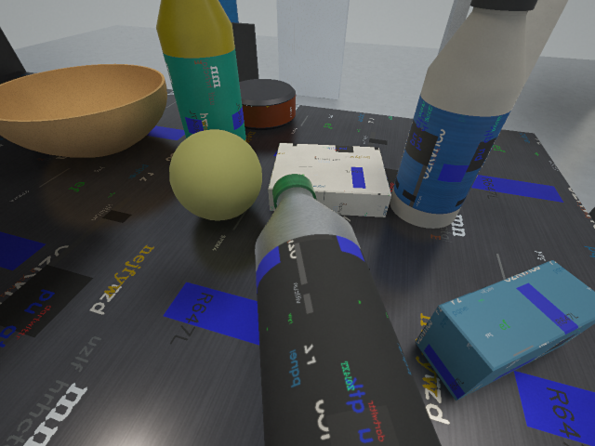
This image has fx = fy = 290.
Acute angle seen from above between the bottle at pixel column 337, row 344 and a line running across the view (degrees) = 82°
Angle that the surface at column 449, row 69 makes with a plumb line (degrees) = 25°
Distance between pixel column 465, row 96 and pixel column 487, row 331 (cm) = 12.3 centimetres
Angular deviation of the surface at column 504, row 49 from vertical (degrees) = 25°
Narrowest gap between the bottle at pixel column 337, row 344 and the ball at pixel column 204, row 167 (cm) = 1.2 centimetres
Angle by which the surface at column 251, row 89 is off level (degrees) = 0°
